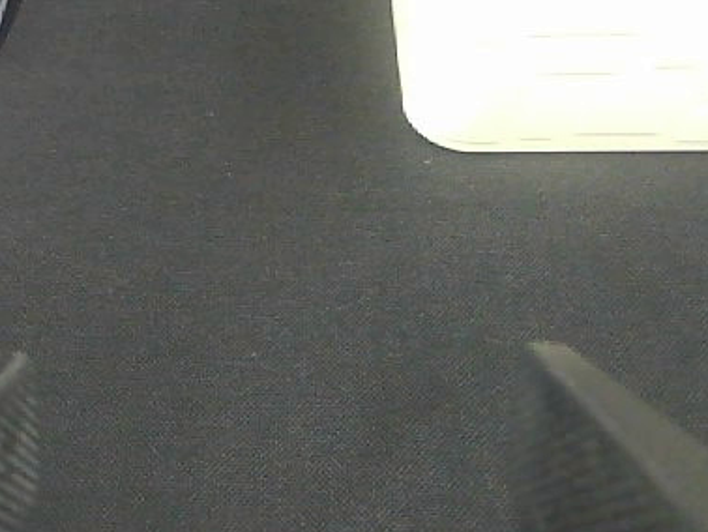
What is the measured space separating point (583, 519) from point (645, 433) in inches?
0.71

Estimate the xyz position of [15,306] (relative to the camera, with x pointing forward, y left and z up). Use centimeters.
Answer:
(41.0, 15.0, -1.8)

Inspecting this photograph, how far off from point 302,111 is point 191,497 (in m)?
0.208

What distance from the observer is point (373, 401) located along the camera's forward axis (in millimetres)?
394

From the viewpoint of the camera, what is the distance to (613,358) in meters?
0.411

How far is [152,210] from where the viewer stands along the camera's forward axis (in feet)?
1.455

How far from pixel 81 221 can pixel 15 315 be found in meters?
0.056

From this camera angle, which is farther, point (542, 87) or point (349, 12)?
point (349, 12)

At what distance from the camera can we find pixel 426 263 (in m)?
0.434

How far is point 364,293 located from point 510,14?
0.445ft

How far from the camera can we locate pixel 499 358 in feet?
1.339

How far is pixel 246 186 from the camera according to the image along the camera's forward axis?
0.455m

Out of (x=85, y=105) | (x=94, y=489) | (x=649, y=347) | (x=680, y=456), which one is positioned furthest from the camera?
(x=85, y=105)

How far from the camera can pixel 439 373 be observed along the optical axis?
40.3 cm

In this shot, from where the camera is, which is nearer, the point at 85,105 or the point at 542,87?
the point at 542,87

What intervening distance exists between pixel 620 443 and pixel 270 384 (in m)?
0.301

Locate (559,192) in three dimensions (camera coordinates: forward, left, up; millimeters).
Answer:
(461, -98, 36)

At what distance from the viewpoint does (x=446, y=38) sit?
40.8cm

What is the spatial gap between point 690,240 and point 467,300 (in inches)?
4.30

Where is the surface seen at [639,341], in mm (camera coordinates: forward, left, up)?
(417, -120, -31)

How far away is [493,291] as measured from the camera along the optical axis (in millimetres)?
427

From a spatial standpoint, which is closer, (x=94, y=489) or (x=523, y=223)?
(x=94, y=489)

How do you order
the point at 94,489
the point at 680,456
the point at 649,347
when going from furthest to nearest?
the point at 649,347
the point at 94,489
the point at 680,456
